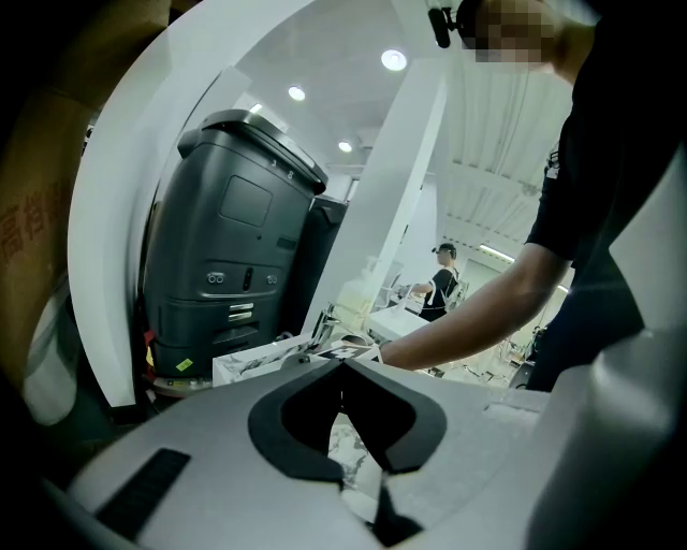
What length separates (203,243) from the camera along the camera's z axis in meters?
0.371

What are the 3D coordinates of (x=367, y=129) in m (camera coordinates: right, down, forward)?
(0.620, -3.674, 3.265)

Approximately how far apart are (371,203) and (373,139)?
446.2cm

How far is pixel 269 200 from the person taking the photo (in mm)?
494

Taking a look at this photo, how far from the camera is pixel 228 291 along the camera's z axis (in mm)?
481

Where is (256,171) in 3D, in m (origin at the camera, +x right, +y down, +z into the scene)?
(-0.264, -0.314, 0.409)

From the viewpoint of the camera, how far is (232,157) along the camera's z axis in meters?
0.338

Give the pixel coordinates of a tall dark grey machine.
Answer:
(232, 248)

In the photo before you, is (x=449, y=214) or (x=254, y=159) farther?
(x=449, y=214)

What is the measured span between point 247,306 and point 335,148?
553.0cm

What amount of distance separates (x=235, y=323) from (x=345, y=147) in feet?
17.879

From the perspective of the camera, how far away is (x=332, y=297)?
2.483 feet

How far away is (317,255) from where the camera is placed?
97.1cm

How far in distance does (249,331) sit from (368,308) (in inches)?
20.54

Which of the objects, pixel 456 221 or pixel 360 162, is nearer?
pixel 456 221

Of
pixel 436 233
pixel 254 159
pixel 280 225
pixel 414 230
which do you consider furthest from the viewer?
pixel 414 230

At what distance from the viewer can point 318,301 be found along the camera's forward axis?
0.798 metres

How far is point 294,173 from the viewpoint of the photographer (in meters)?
0.527
